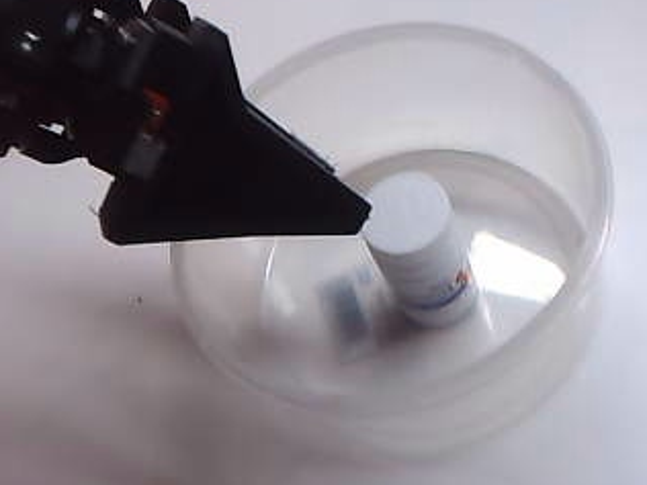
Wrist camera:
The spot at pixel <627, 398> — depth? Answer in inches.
Maybe 13.1 in.
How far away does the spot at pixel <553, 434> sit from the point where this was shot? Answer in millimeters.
The depth is 334 mm.
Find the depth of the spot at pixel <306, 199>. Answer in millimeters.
Maybe 273 mm.
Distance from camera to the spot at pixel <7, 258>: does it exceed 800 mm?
no
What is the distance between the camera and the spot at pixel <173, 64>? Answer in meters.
Estimated at 0.230 m.
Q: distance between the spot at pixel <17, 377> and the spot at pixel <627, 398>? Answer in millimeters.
~260 mm
